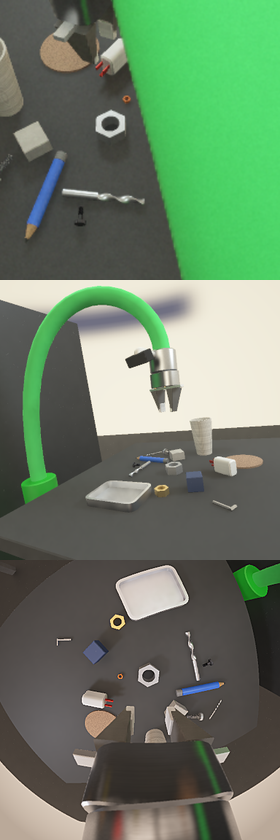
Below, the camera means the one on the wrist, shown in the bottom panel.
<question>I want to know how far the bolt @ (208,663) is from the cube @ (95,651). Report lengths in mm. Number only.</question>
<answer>224</answer>
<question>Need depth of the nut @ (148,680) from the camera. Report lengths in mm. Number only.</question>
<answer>266</answer>
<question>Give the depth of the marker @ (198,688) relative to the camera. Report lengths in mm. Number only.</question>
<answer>272</answer>
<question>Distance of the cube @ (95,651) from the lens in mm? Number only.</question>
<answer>222</answer>
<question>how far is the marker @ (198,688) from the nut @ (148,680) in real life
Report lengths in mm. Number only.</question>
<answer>109</answer>
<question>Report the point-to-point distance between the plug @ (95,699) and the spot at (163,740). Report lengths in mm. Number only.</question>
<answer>171</answer>
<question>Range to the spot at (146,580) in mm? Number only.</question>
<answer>187</answer>
